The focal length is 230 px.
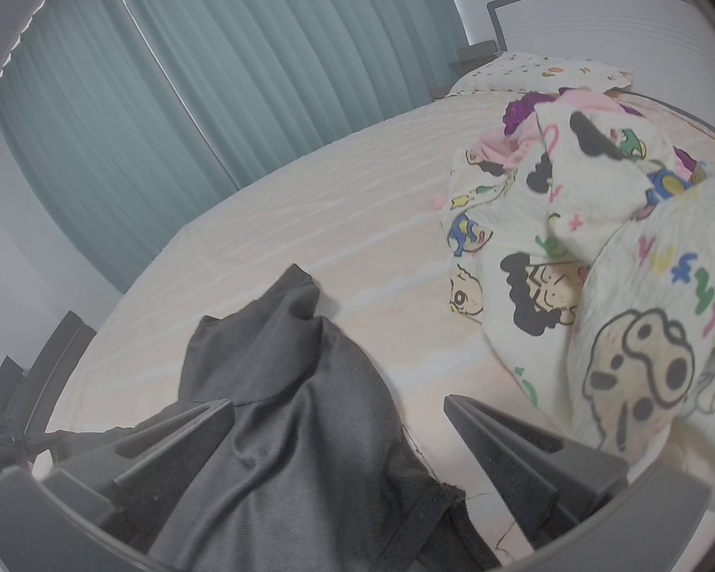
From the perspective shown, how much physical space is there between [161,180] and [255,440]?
1.811 m

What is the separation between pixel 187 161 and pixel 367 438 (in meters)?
1.714

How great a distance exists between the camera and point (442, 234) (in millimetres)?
214

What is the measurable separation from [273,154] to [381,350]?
143.6 cm

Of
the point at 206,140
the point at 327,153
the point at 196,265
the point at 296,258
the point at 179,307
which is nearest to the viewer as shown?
the point at 296,258

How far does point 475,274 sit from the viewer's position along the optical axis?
143mm

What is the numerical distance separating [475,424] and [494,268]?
3.34 inches

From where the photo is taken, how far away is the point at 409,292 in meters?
0.180

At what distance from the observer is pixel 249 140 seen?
112.8 cm

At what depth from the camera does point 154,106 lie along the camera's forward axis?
0.844 metres

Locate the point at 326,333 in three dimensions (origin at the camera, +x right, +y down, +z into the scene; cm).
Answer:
(-2.2, 3.3, 15.8)

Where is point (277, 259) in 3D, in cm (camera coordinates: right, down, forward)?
(-10.6, -3.5, 29.8)

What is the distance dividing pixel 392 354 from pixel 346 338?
0.032m

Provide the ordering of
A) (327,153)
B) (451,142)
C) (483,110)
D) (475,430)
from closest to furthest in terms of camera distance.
1. (475,430)
2. (451,142)
3. (483,110)
4. (327,153)

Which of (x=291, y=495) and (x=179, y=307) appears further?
(x=179, y=307)

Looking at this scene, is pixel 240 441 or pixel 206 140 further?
pixel 206 140

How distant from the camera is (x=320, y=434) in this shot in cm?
11.1

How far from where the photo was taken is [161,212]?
4.236 feet

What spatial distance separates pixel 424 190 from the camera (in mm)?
289

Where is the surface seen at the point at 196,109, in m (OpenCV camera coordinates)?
(-0.905, -1.031, 0.938)

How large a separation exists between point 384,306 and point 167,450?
157 mm

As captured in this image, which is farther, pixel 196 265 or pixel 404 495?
pixel 196 265

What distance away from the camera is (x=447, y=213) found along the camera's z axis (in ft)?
0.653
